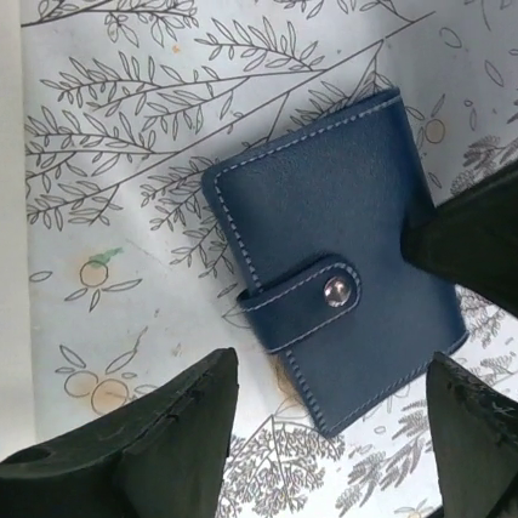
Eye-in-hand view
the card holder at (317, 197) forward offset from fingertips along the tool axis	2.0 in
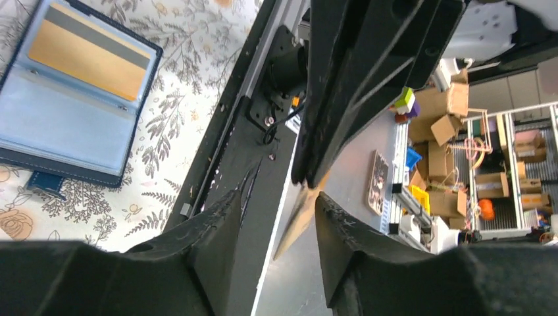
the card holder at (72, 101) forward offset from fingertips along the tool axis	4.5 in
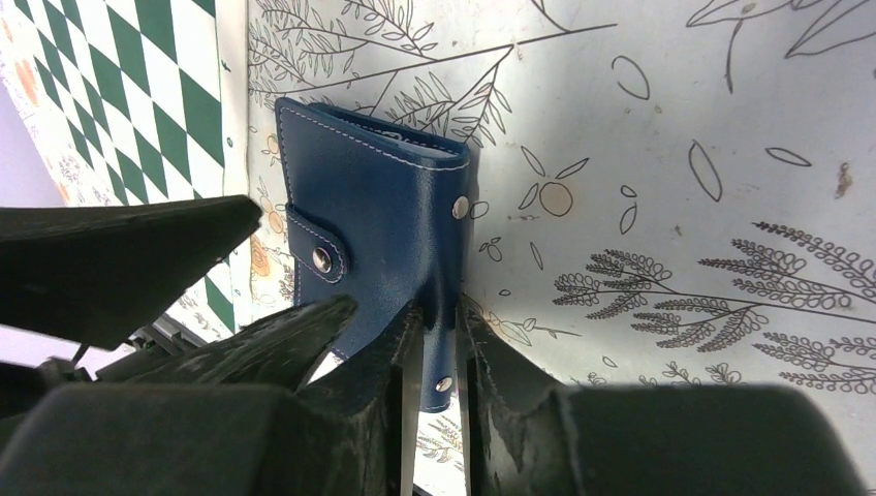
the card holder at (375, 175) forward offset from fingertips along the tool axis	0.9 in
